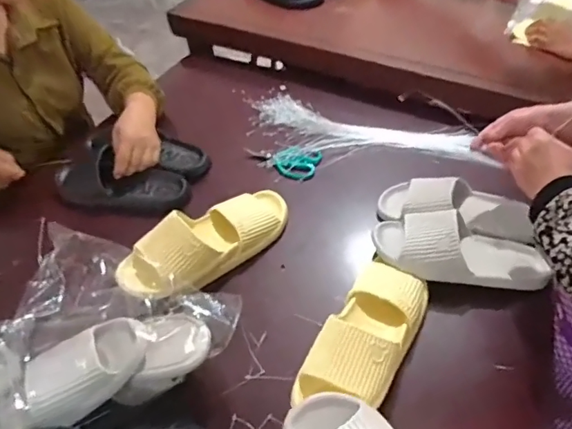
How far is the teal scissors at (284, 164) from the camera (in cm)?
92.9
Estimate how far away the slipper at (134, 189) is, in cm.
88.2
